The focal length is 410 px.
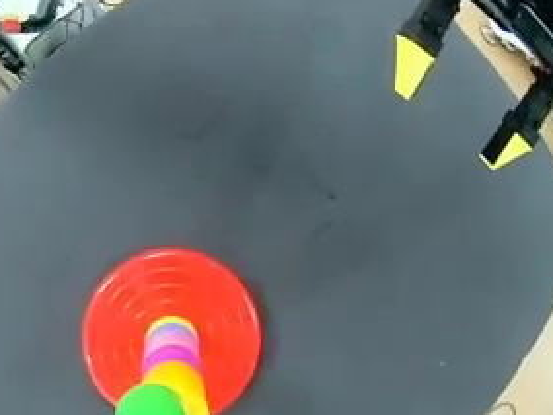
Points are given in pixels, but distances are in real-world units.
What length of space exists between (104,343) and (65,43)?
33.0cm

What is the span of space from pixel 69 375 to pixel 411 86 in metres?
0.39

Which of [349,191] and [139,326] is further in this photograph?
[349,191]

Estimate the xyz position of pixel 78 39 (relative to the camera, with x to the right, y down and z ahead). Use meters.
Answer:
(-0.202, -0.198, 0.397)

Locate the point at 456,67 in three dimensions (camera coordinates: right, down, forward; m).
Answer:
(0.252, -0.197, 0.502)

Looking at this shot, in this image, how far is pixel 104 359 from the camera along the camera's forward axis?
0.34 m

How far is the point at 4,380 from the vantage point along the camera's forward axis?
0.32m

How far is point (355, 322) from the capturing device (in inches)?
16.48

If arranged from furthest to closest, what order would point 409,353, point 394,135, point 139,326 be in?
point 394,135, point 409,353, point 139,326

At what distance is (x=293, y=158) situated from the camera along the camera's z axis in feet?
1.40

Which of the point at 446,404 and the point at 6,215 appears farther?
the point at 446,404

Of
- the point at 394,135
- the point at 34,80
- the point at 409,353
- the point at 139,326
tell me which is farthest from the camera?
the point at 394,135

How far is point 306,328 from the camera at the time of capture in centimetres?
40.5

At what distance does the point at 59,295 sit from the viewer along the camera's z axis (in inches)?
13.90

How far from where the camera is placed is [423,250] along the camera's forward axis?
0.45 meters

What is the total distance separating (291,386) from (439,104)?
1.242 ft

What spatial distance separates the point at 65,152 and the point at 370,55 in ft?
1.20

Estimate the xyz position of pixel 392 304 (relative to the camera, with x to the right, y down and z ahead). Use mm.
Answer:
(130, 99, 431)

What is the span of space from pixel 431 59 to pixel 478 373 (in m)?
0.39

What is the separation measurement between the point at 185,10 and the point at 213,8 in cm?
3.1

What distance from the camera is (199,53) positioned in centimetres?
42.4

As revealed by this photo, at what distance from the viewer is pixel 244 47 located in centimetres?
43.7

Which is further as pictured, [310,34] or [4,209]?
[310,34]
